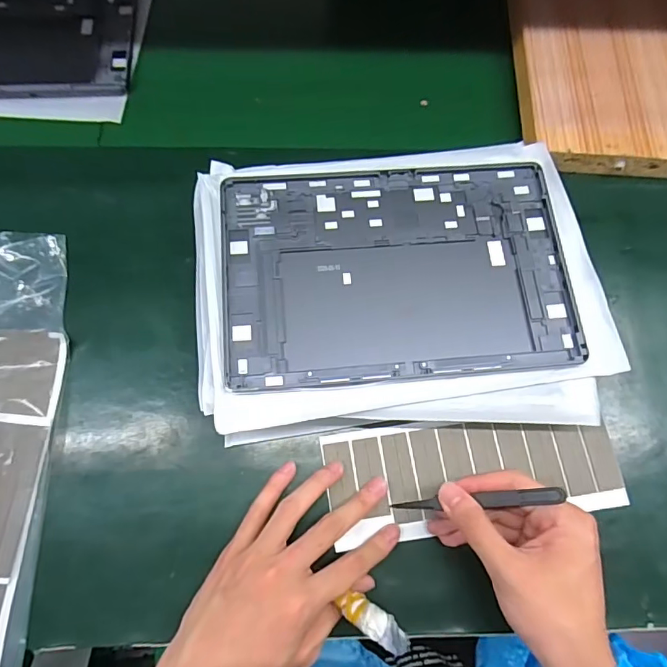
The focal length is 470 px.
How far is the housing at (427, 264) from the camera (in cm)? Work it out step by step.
Opposite edges: (224, 287), (564, 268)
Actual size ≈ 25.6 cm
Apparent size = √((564 − 224)² + (287 − 268)²) = 341 px
Depth = focal length × actual size / apparent size = 470 × 25.6 / 341 = 35.3 cm
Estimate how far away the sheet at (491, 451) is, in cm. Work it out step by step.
Opposite edges: (327, 497), (614, 450)
Actual size ≈ 21.6 cm
Apparent size = √((614 − 327)² + (497 − 450)²) = 291 px
Depth = focal length × actual size / apparent size = 470 × 21.6 / 291 = 34.9 cm
